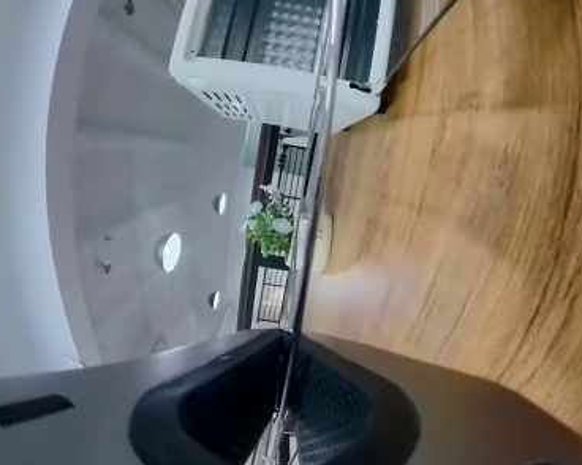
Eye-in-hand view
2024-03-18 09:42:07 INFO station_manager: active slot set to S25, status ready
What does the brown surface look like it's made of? Wood, or a wood-look material
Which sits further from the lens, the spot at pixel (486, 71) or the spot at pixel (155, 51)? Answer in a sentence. The farther one is the spot at pixel (155, 51).
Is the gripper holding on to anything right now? It seems to have a thin metal rod or wire-like object between its dark fingers.
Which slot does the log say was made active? S25
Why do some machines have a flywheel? A flywheel stores rotational energy and helps keep the machine's speed steady.
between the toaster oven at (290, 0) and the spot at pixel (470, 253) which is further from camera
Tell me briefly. The toaster oven at (290, 0).
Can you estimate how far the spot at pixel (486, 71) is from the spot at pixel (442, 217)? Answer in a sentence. It's about 4.3 in.
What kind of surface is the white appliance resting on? It is resting on a brown surface with a wood-grain look.
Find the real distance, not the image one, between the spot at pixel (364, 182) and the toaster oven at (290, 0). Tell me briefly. About 17.9 in, straight-line.
